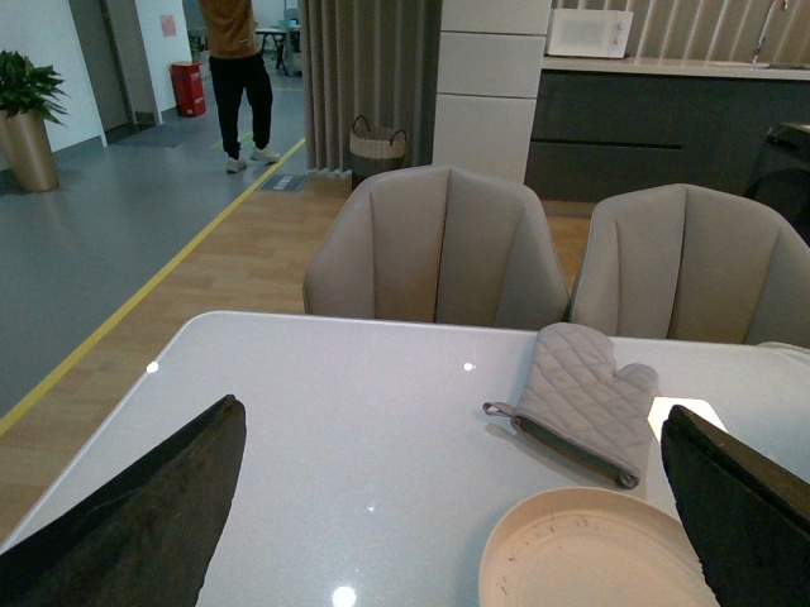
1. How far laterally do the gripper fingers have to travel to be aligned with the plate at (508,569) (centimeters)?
right: 7.9
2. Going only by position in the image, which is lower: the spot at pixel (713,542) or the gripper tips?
the spot at pixel (713,542)
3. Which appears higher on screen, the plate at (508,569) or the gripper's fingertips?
the gripper's fingertips
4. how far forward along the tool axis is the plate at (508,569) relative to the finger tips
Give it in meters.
0.180
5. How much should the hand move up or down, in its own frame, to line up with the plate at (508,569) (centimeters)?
down: 33.2
